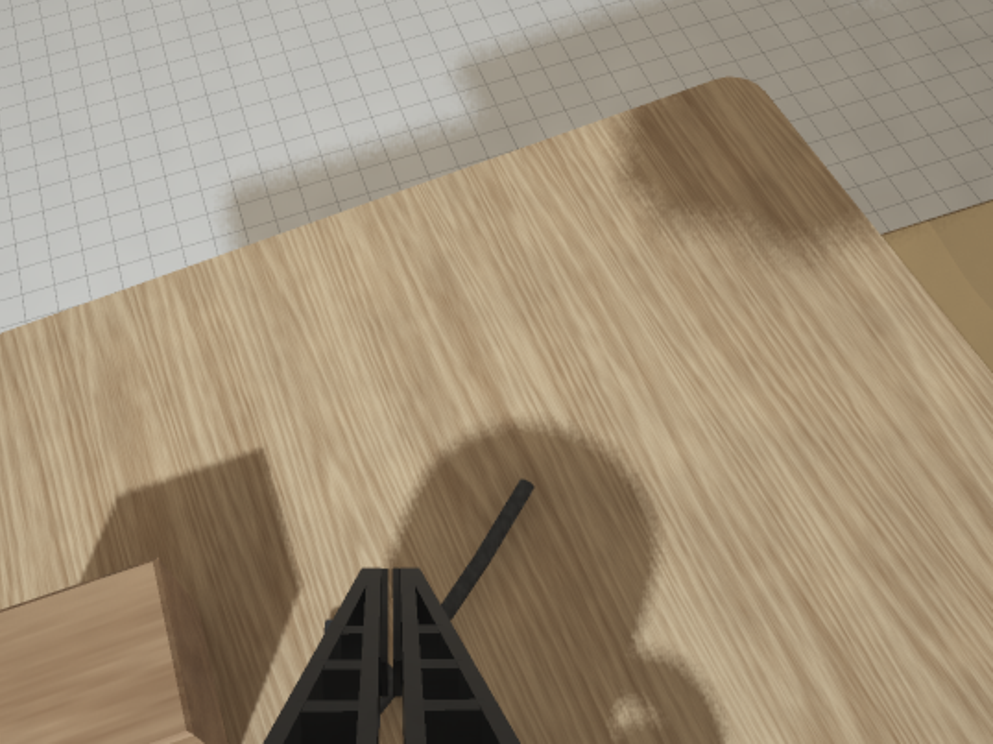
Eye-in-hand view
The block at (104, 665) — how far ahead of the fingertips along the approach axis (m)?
Moving straight along its axis, the tool tip reaches the level of the block at (104, 665) after 0.111 m.
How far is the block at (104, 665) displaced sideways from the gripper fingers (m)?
With respect to the gripper tips, the lateral displacement of the block at (104, 665) is 0.078 m to the left.
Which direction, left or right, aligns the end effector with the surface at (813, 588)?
To reach the surface at (813, 588), the hand has to go right.
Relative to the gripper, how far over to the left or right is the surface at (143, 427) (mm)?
In the left-right direction, the surface at (143, 427) is displaced from the claw by 89 mm to the left.
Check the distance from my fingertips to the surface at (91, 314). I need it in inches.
Right now, the surface at (91, 314) is 10.9 in from the gripper tips.
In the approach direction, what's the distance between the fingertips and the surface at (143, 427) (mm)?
For the fingertips to be even with the surface at (143, 427), the arm must advance 215 mm.
